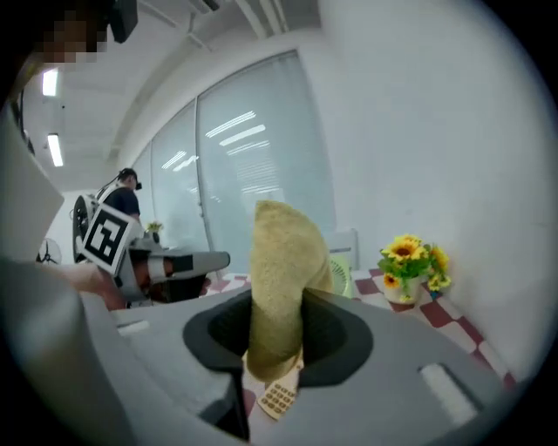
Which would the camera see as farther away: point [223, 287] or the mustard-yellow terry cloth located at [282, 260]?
point [223, 287]
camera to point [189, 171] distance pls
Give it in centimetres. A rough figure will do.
about 106 cm
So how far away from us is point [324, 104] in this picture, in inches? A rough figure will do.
about 27 in
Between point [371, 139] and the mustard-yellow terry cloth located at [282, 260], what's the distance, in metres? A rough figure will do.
about 0.94 m
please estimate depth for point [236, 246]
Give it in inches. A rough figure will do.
about 41 in
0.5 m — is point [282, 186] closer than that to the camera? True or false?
false
